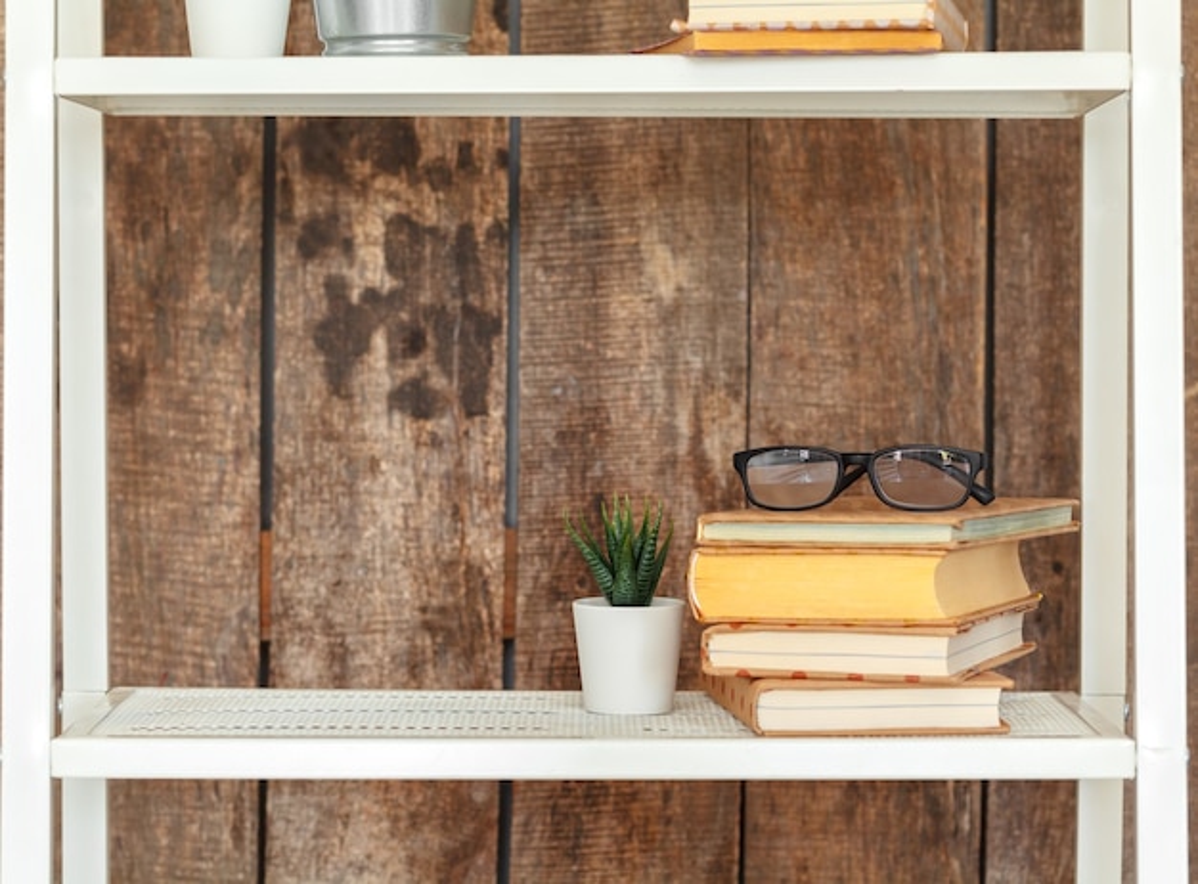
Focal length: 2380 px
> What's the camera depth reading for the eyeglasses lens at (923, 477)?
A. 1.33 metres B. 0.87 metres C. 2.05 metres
A
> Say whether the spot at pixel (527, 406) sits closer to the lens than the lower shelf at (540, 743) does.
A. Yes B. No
B
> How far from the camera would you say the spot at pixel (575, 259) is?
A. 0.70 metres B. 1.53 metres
B
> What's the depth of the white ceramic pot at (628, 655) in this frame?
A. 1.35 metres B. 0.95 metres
A
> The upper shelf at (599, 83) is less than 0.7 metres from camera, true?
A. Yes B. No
B
